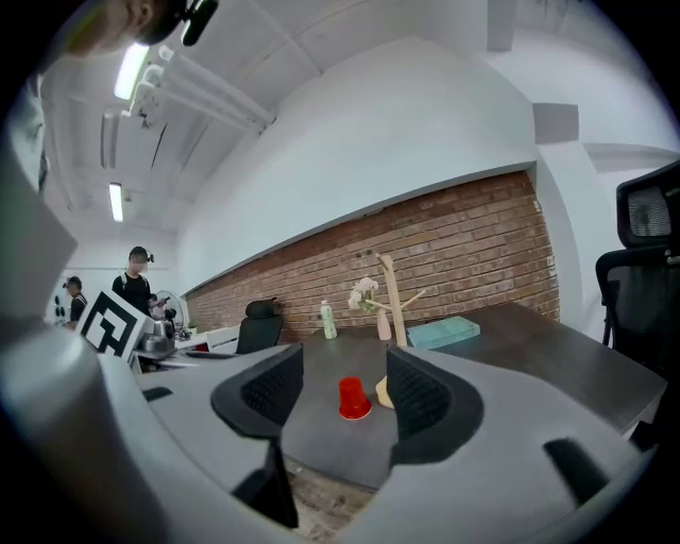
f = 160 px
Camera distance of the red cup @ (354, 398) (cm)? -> 28.5 centimeters.
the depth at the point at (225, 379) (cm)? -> 4.8 centimeters.
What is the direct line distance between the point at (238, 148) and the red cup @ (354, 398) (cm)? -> 263.4 centimeters.
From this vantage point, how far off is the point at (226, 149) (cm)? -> 168.7 centimeters.
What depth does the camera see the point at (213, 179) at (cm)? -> 194.4 centimeters.
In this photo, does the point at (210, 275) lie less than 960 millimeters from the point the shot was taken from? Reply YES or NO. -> NO.
